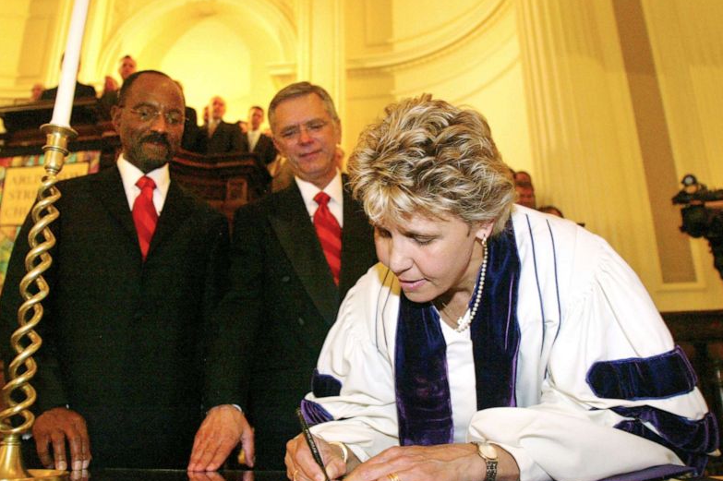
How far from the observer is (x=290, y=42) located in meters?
10.4

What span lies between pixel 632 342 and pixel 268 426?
121 centimetres

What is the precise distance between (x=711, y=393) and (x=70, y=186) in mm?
3519

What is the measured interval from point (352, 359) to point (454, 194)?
1.70 ft

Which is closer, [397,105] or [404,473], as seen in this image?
[404,473]

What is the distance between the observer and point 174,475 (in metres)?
1.28

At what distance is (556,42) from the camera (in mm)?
6132

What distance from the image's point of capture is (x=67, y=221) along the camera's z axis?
201 cm

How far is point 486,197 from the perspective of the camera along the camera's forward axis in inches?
51.1

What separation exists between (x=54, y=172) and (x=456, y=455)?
996 millimetres

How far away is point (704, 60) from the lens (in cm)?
635

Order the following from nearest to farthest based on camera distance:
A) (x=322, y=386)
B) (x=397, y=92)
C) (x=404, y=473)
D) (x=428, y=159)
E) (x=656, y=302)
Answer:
(x=404, y=473), (x=428, y=159), (x=322, y=386), (x=656, y=302), (x=397, y=92)

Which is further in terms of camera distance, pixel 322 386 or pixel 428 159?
pixel 322 386

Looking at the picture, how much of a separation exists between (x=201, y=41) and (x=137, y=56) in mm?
1263

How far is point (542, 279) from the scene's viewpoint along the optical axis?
133 centimetres

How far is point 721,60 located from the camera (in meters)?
6.38

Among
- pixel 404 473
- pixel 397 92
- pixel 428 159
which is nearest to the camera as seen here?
pixel 404 473

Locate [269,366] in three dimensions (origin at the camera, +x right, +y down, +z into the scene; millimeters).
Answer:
(-327, 448, 2013)

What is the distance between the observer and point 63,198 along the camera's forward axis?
2086mm

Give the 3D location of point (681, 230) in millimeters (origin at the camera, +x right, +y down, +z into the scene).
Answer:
(2389, -74, 4305)

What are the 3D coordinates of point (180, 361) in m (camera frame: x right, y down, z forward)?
(-0.62, 0.41, 1.93)

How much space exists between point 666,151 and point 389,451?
6115mm

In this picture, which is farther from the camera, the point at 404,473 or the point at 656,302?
the point at 656,302
